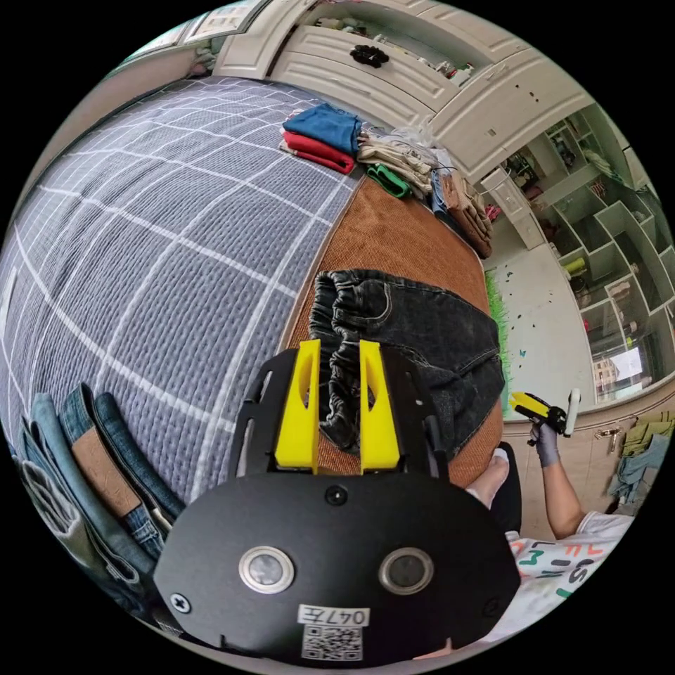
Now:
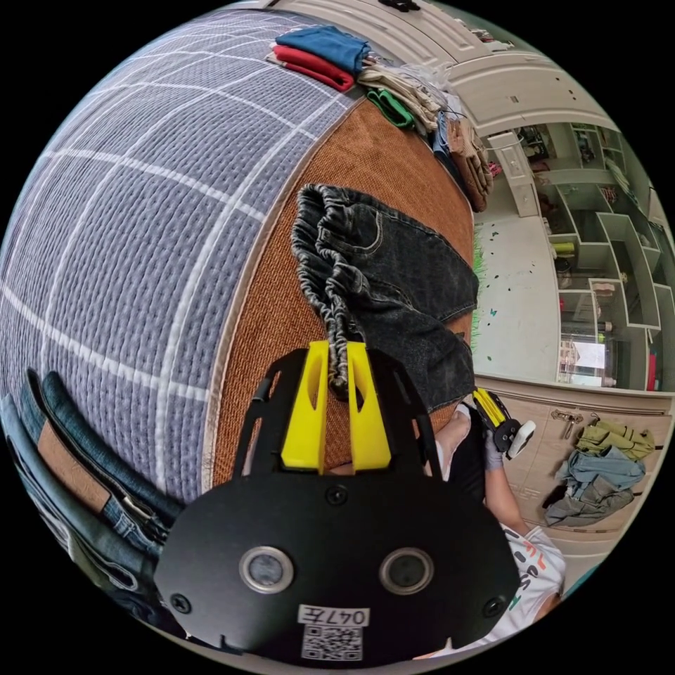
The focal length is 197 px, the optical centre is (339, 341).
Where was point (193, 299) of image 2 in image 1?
[243, 356]
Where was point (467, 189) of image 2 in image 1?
[471, 239]
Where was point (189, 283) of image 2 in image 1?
[240, 343]
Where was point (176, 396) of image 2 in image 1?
[223, 430]
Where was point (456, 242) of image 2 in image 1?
[468, 292]
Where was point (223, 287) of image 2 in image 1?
[267, 349]
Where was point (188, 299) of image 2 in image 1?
[239, 356]
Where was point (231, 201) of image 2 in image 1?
[271, 282]
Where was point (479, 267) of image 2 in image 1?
[501, 311]
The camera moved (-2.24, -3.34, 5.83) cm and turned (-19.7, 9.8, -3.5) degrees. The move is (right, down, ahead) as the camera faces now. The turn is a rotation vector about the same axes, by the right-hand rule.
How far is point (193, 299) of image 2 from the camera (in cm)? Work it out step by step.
In image 1: (243, 356)
Lens distortion: too large to triangulate
Depth by eye: about 21.1 cm
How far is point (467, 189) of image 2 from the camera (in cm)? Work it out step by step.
In image 1: (471, 239)
Lens distortion: too large to triangulate
Depth by eye: about 75.3 cm
